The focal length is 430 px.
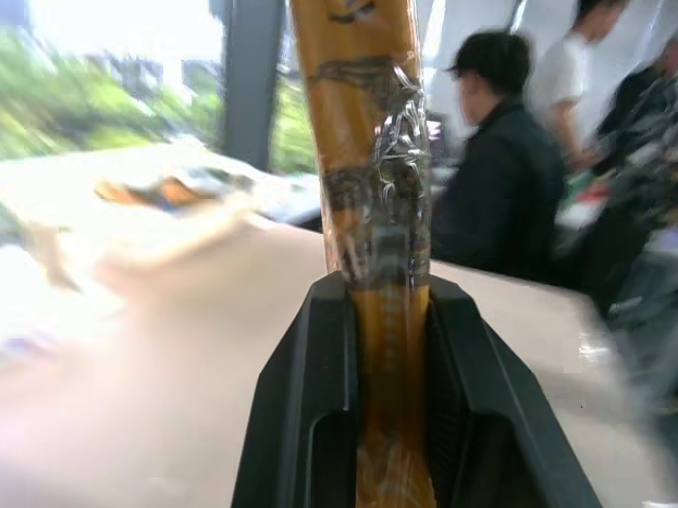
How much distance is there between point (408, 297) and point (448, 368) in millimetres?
13

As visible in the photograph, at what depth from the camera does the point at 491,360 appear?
65 millimetres

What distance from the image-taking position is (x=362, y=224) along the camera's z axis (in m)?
0.07

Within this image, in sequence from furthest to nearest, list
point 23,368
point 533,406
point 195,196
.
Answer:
point 195,196
point 23,368
point 533,406

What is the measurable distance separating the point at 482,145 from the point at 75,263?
74.8 centimetres

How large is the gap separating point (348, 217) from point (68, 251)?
51.2cm

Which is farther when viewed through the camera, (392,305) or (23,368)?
(23,368)

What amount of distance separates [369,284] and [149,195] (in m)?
0.59

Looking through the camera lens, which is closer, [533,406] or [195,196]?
[533,406]

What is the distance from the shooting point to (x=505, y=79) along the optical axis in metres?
0.97

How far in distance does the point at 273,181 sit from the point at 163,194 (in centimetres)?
18.1

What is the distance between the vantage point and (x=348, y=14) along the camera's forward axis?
0.221ft

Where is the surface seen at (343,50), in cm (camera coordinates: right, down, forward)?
(0.1, -3.3, 6.8)

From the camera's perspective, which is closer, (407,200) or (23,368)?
(407,200)

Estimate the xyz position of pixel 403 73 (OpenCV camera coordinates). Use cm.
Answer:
(1.0, -2.9, 6.9)

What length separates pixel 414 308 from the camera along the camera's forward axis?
0.07 metres

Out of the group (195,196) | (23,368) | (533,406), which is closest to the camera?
(533,406)

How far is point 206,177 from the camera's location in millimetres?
652

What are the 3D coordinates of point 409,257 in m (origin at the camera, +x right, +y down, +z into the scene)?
(0.011, 0.001, 0.070)

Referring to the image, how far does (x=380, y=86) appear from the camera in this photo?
69mm

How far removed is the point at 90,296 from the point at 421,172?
521mm

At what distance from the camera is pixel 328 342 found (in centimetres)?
6.8

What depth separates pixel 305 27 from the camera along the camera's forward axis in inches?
2.78
